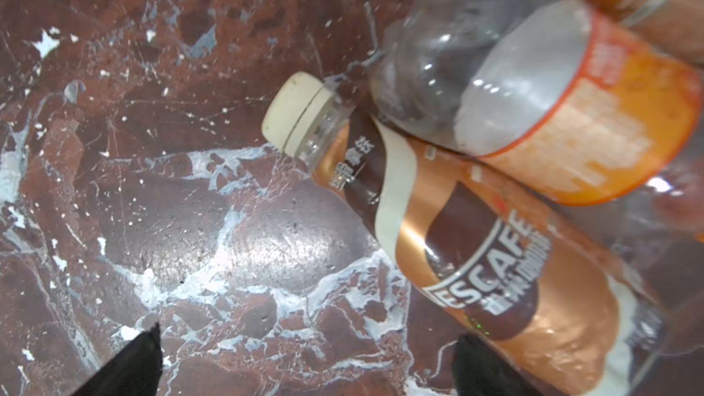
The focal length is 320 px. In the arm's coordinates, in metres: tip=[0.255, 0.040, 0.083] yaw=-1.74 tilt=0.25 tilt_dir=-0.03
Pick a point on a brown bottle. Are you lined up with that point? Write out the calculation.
Brown bottle: at (480, 244)
Going straight down, the gripper lands at: (311, 232)
Gap right in the image ~ 0.059 m
Gap up in the image ~ 0.021 m (measured parallel to the ground, though from here the point appears below the landing spot)
Image right, in the arm's axes = (cos(yaw), sin(yaw)) = (cos(-1.74), sin(-1.74)) = (-0.168, -0.986)
Image up, in the arm's axes = (-sin(yaw), cos(yaw)) = (0.986, -0.168)
Move = gap right * image right + gap up * image up = 0.059 * (-0.168, -0.986) + 0.021 * (0.986, -0.168) = (0.011, -0.062) m
Target = tip + move = (0.255, 0.040) + (0.011, -0.062) = (0.266, -0.022) m
Length of the move = sqrt(0.011**2 + (-0.062)**2) = 0.063 m
Lined up (within 0.02 m)? 0.063 >= 0.02, so no
